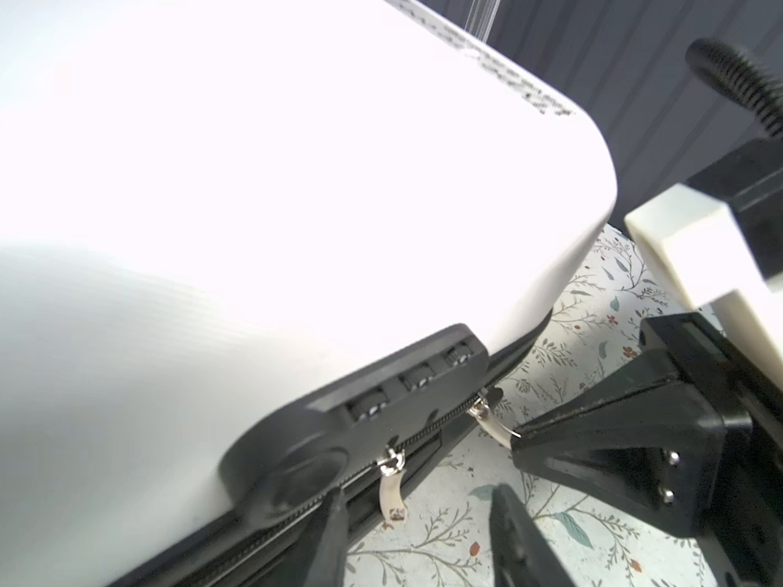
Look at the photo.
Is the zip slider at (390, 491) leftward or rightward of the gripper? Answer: Looks like left.
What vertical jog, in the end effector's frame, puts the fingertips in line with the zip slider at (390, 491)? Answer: The gripper should go 46 mm down.
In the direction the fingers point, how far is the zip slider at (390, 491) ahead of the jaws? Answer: 40 mm or so.
